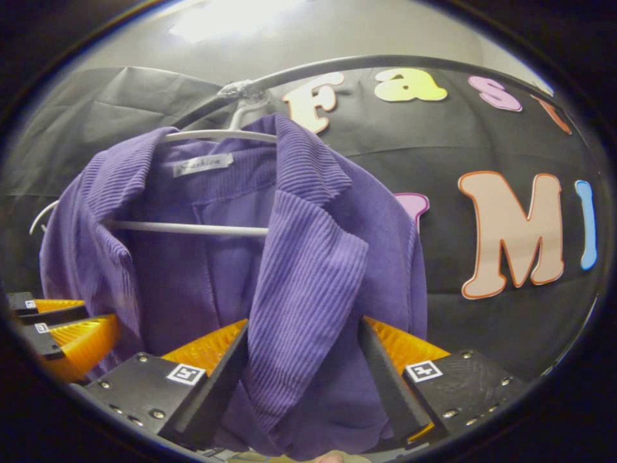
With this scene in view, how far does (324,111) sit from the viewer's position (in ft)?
1.859

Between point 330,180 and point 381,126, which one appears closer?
point 330,180

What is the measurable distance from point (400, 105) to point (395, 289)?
0.599m

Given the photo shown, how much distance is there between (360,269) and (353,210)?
71mm

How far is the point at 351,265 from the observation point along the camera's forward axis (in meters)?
0.105

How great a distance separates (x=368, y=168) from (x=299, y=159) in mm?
398

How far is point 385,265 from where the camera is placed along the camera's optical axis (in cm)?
15.5

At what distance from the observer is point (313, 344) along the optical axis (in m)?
0.095

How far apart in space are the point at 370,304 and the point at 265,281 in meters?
0.087

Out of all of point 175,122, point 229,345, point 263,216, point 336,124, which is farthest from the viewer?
point 336,124

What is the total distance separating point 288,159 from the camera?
12.8 cm

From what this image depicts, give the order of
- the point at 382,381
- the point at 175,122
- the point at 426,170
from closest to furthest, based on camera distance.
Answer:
the point at 382,381 < the point at 175,122 < the point at 426,170

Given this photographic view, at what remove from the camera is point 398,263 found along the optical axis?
158 millimetres

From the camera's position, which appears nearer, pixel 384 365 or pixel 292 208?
pixel 384 365

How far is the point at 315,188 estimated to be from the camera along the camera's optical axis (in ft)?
0.404

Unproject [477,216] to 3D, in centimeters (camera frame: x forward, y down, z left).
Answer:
(32.5, -3.9, -35.5)

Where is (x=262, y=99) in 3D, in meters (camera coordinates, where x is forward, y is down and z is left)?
(0.170, -0.157, 0.047)

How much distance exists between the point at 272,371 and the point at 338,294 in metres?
0.069

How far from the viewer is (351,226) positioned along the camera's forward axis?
0.158m

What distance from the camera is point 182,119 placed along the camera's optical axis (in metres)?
0.191

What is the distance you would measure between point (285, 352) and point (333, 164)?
144 mm

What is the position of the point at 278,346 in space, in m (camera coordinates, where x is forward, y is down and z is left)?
(0.100, 0.074, 0.017)

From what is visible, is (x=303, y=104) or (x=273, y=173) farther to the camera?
(x=303, y=104)
